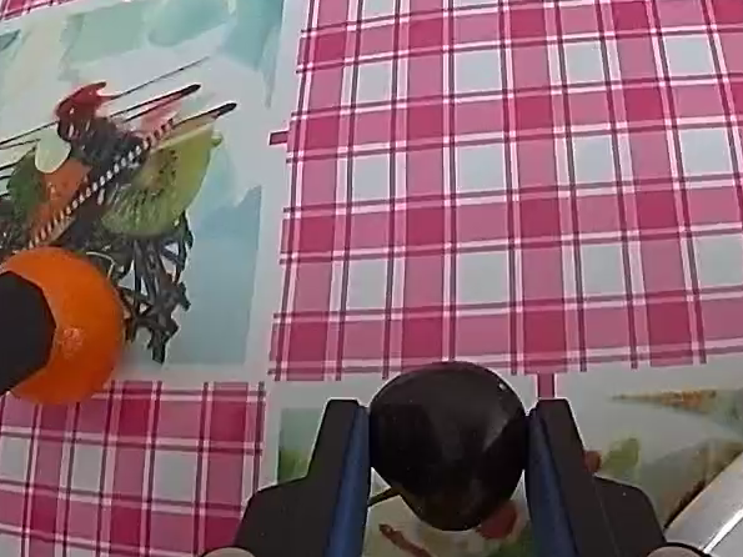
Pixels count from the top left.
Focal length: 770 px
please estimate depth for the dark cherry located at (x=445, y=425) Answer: Depth: 11.5 centimeters.
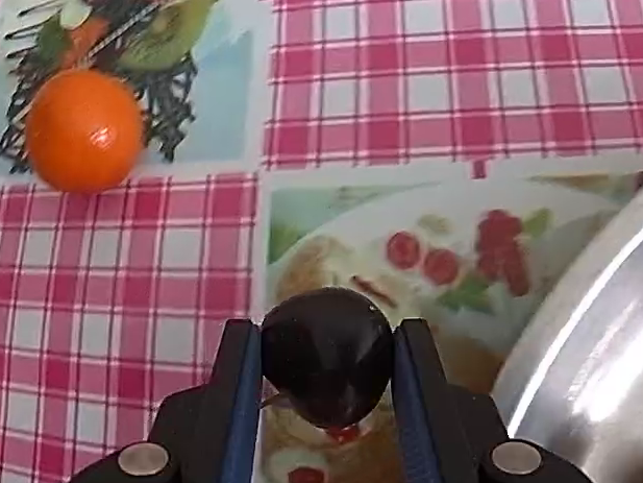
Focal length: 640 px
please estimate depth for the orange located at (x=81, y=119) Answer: Depth: 16.9 centimeters.
